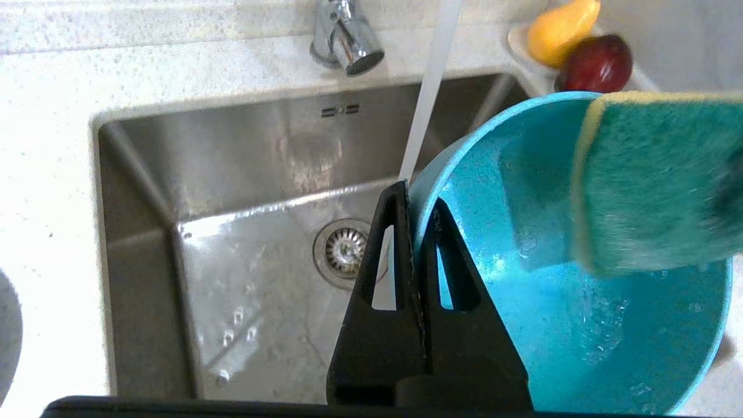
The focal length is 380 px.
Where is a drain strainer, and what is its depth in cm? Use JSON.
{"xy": [342, 249], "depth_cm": 57.4}
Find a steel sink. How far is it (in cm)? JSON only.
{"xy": [231, 162], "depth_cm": 45.8}
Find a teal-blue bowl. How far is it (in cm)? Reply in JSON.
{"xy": [580, 325], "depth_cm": 16.9}
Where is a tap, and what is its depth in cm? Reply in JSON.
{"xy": [345, 35], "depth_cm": 36.2}
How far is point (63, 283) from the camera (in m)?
0.274
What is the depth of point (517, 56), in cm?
48.9
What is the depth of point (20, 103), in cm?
34.9
